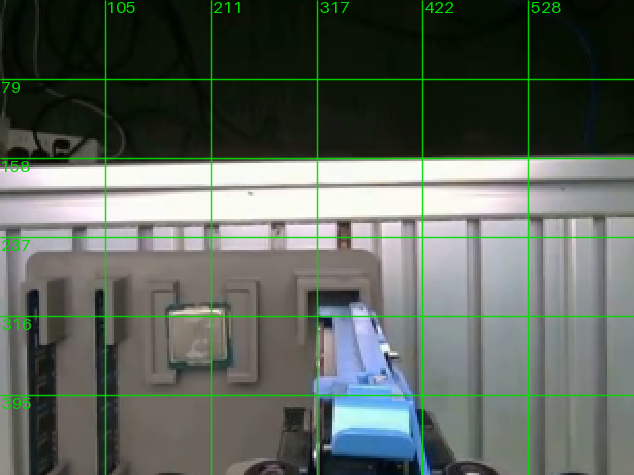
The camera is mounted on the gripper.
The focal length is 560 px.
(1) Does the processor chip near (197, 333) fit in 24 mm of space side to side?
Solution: No
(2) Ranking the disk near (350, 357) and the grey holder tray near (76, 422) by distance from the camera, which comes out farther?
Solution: grey holder tray
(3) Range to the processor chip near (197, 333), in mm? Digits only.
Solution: 320
